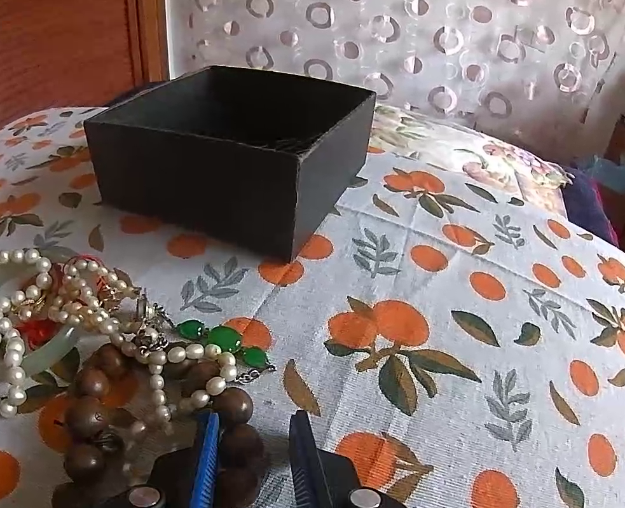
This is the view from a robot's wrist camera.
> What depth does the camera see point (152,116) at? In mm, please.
230 mm
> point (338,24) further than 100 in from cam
nope
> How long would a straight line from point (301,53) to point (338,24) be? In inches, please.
10.6 in
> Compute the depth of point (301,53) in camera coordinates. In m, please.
1.944 m
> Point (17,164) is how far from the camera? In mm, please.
267 mm
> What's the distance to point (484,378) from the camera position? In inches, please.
5.9 in
